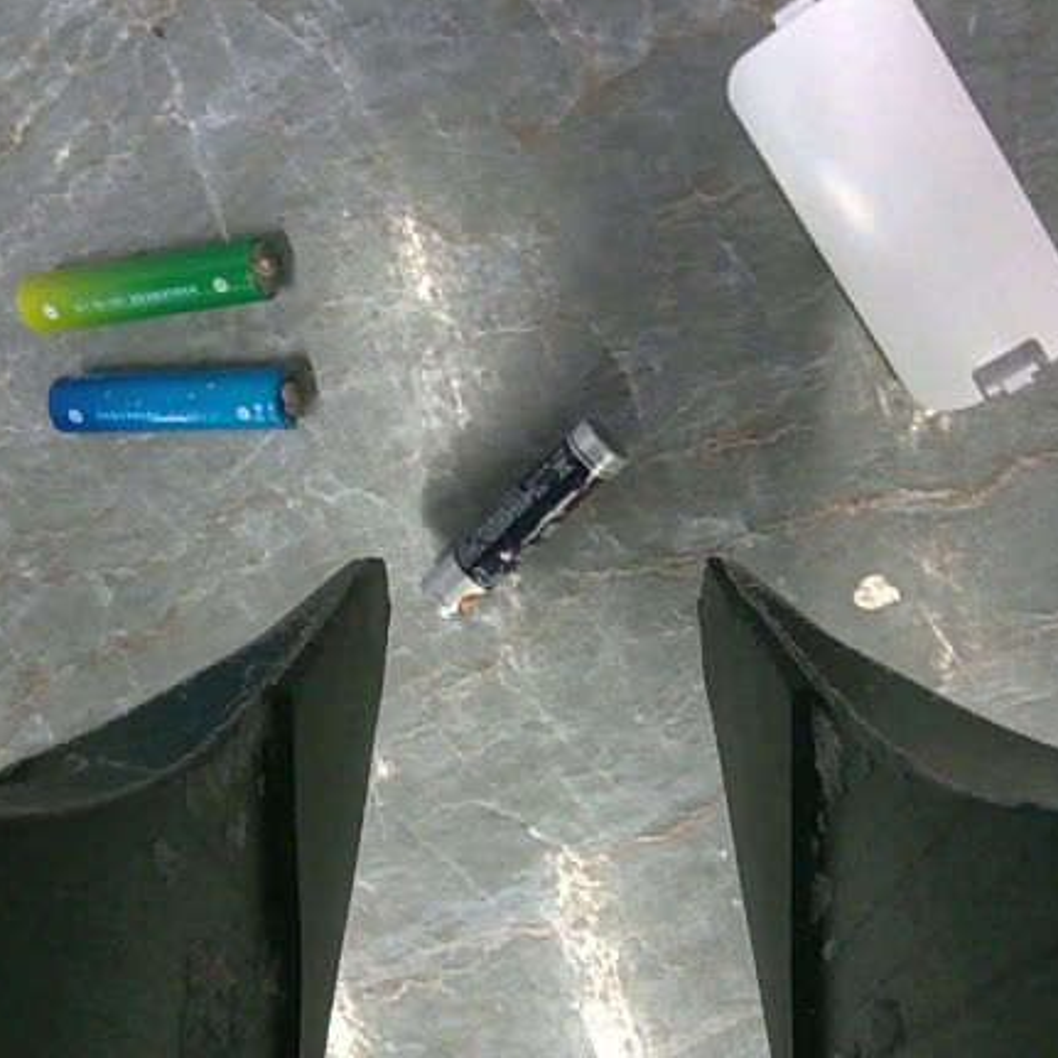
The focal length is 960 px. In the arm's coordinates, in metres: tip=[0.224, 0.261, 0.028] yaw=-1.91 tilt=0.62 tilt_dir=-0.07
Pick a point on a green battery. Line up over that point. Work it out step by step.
Green battery: at (219, 273)
Spot straight below the gripper: (560, 546)
Error right in the picture ≈ -0.051 m
Error up in the picture ≈ 0.047 m
Picture right, in the arm's axes = (cos(yaw), sin(yaw)) = (cos(-1.91), sin(-1.91)) = (-0.333, -0.943)
Picture up, in the arm's axes = (-sin(yaw), cos(yaw)) = (0.943, -0.333)
Move = error right * picture right + error up * picture up = -0.051 * (-0.333, -0.943) + 0.047 * (0.943, -0.333) = (0.061, 0.032) m
Goal = tip + move = (0.224, 0.261) + (0.061, 0.032) = (0.285, 0.293) m
Length of the move = sqrt(0.061^2 + 0.032^2) = 0.069 m
Lined up already (within 0.02 m)? 0.069 >= 0.02, so no
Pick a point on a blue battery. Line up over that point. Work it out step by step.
Blue battery: at (207, 396)
Spot straight below the gripper: (560, 546)
Error right in the picture ≈ -0.057 m
Error up in the picture ≈ 0.027 m
Picture right, in the arm's axes = (cos(yaw), sin(yaw)) = (cos(-1.91), sin(-1.91)) = (-0.333, -0.943)
Picture up, in the arm's axes = (-sin(yaw), cos(yaw)) = (0.943, -0.333)
Move = error right * picture right + error up * picture up = -0.057 * (-0.333, -0.943) + 0.027 * (0.943, -0.333) = (0.044, 0.045) m
Goal = tip + move = (0.224, 0.261) + (0.044, 0.045) = (0.268, 0.306) m
Length of the move = sqrt(0.044^2 + 0.045^2) = 0.063 m
Lined up already (within 0.02 m)? 0.063 >= 0.02, so no
